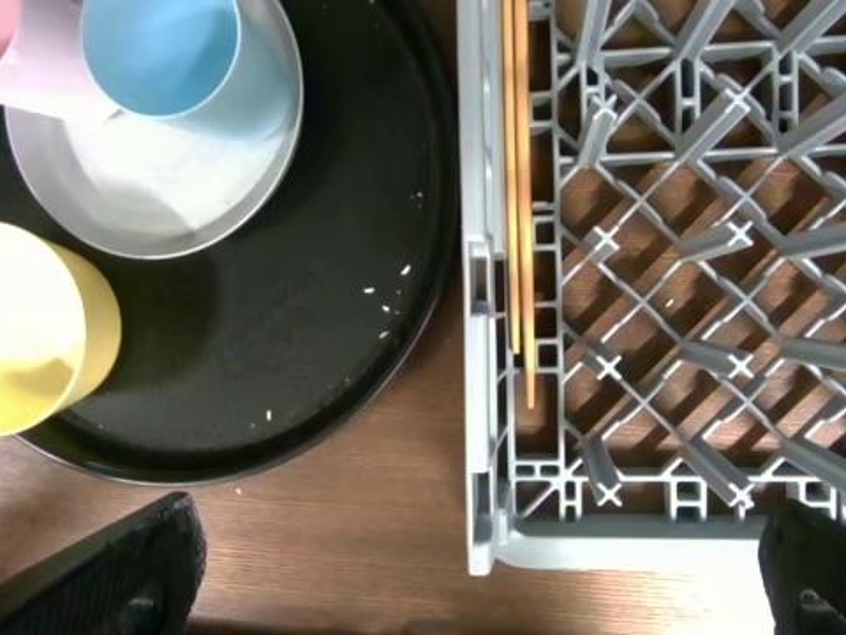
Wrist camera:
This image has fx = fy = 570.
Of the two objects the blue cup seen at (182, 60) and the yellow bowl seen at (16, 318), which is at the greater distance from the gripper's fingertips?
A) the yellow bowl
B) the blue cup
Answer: A) the yellow bowl
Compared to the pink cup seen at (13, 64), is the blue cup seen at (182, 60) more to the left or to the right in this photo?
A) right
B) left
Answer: A) right
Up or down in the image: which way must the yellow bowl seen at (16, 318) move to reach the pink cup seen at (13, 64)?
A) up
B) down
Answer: A) up
